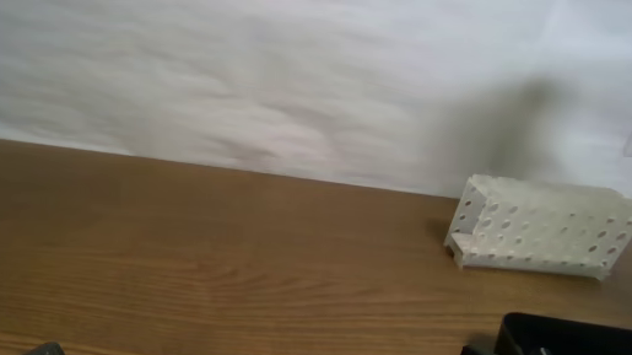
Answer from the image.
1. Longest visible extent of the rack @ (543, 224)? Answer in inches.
The longest visible dimension of the rack @ (543, 224) is 7.4 inches.
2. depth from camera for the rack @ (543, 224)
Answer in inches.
From where the picture was taken, the rack @ (543, 224) is about 17.1 inches away.
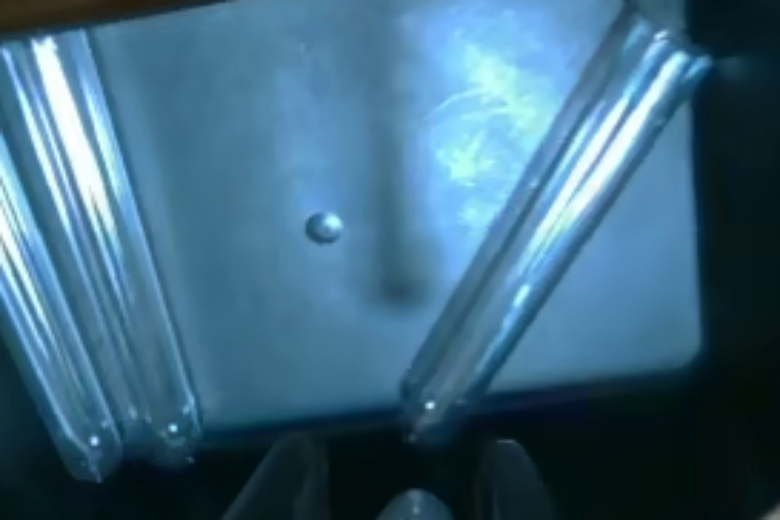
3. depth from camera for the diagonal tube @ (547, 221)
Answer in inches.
From where the picture was taken, the diagonal tube @ (547, 221) is about 7.9 inches away.
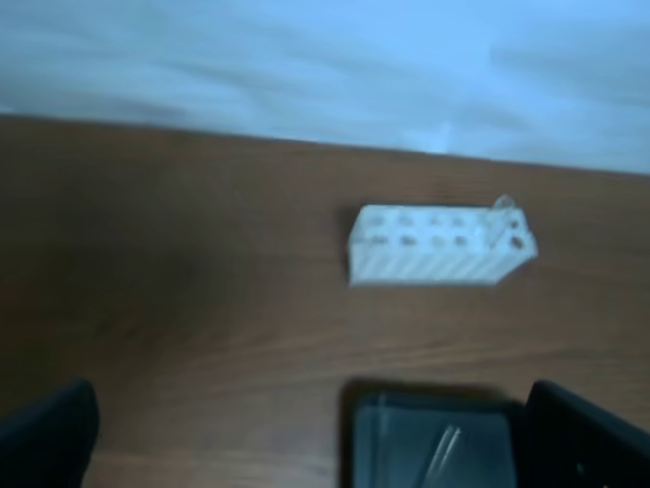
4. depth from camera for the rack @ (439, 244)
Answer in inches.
From where the picture was taken, the rack @ (439, 244) is about 17.7 inches away.
